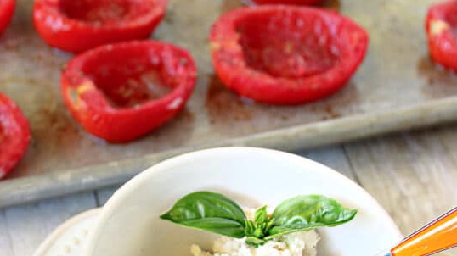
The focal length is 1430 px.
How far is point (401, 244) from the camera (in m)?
0.465
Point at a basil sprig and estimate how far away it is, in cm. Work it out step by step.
Location: (262, 220)
Opposite edges: (161, 215), (352, 215)
Size in pixels = 352 - 161 = 191 px
Real size ≈ 6.5 cm
Distance from the camera = focal length · real size / size in pixels = 1430 · 6.5 / 191 = 48.7 cm
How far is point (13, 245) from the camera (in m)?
0.634
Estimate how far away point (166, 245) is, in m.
0.510
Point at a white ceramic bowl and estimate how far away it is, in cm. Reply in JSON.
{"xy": [169, 243], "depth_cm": 51.0}
